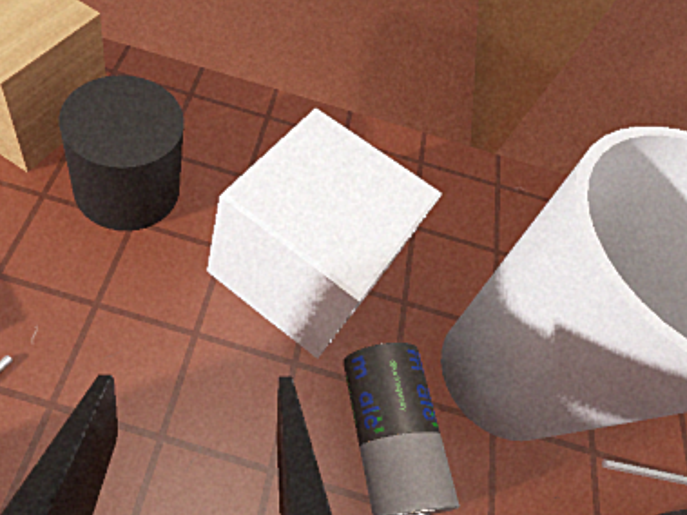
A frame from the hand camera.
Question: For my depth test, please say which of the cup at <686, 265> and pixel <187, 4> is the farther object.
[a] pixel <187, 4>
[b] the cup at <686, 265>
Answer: a

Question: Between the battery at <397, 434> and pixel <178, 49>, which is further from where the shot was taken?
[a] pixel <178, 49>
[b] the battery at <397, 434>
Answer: a

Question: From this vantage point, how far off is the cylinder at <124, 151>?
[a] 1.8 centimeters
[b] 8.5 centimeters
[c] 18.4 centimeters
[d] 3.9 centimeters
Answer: c

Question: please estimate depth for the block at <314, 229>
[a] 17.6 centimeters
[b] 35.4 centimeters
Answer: a

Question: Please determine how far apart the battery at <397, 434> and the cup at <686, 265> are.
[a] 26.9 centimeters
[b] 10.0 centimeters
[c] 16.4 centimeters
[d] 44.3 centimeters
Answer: b

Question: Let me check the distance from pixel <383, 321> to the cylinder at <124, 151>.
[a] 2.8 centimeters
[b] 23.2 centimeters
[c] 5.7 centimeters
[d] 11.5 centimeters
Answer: d

